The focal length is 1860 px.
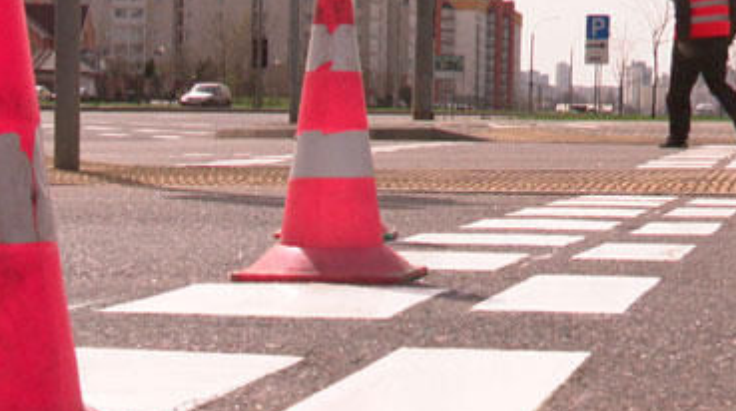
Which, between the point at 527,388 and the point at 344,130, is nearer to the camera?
the point at 527,388

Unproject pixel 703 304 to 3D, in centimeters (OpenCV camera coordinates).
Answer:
(104, 31, 577)

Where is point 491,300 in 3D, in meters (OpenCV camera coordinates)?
(0.39, 0.30, 5.84)

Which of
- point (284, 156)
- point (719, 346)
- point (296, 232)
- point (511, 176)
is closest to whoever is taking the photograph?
point (719, 346)

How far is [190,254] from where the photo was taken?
7.39m

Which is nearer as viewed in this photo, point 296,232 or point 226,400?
point 226,400

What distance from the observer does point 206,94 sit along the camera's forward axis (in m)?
79.1

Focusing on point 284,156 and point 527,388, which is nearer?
point 527,388

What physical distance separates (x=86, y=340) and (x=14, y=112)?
71.5 inches

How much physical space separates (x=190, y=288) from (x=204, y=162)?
10.1 metres

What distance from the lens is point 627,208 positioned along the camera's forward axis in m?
10.5

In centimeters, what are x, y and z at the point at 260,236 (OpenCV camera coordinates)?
(-48, 14, 833)

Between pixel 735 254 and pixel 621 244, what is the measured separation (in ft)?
2.01

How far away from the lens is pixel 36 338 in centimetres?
300

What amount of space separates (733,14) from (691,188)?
4317 millimetres

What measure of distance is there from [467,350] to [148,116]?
36.8 metres

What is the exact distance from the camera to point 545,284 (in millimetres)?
6298

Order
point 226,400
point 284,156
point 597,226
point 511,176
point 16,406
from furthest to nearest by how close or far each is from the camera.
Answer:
point 284,156 > point 511,176 > point 597,226 > point 226,400 > point 16,406

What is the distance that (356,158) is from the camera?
6.59 meters

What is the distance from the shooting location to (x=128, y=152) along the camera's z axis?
18679 mm

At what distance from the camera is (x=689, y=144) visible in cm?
2212

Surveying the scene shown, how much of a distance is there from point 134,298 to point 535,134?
20804 mm

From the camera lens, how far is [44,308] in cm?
305
